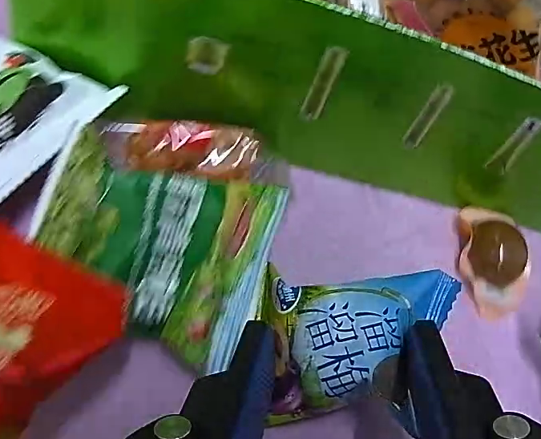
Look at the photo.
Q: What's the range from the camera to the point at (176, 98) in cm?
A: 16.3
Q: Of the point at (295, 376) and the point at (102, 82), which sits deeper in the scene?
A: point at (102, 82)
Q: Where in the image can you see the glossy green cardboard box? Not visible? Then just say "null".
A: (340, 94)
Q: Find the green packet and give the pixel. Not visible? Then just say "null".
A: (171, 247)
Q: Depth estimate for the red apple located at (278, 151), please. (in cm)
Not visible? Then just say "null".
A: null
